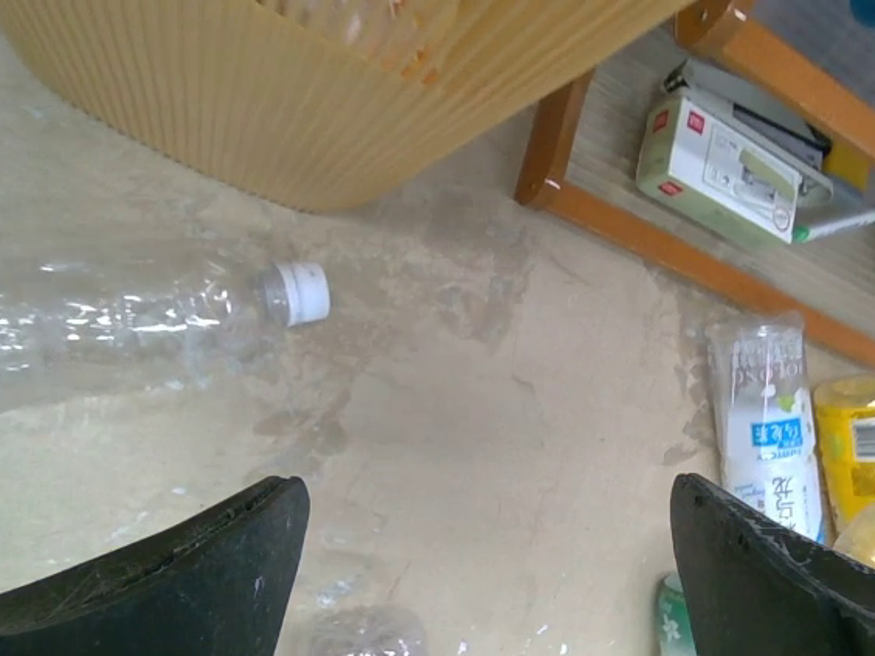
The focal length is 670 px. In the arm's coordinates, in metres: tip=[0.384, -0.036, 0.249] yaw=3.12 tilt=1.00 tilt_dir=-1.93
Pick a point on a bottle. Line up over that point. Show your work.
Bottle: at (366, 647)
Going straight down, the gripper lands at: (299, 450)
Gap right in the image ≈ 0.025 m
Gap up in the image ≈ -0.091 m
Image right, in the arm's axes = (cos(yaw), sin(yaw)) = (cos(3.12), sin(3.12)) = (-1.000, 0.022)
Image up, in the arm's axes = (-sin(yaw), cos(yaw)) = (-0.022, -1.000)
Move = gap right * image right + gap up * image up = 0.025 * (-1.000, 0.022) + (-0.091) * (-0.022, -1.000) = (-0.023, 0.092) m
Target = tip + move = (0.384, -0.036) + (-0.023, 0.092) = (0.361, 0.056) m
Length of the move = sqrt((-0.023)^2 + 0.092^2) = 0.095 m
Lined up before moving (within 0.02 m)? 0.095 >= 0.02, so no
